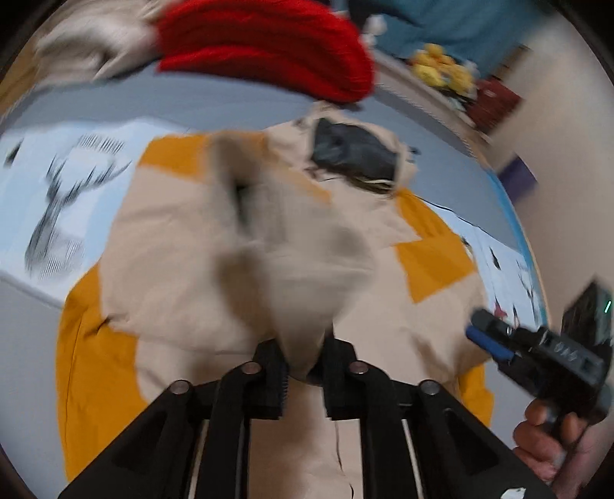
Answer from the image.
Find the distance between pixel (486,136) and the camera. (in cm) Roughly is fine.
93
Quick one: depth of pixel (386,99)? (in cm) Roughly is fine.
75
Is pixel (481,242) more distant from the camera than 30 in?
No
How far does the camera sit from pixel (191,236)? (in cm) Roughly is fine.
23
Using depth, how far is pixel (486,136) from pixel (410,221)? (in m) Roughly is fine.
1.22
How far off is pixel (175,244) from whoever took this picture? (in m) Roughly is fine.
0.22
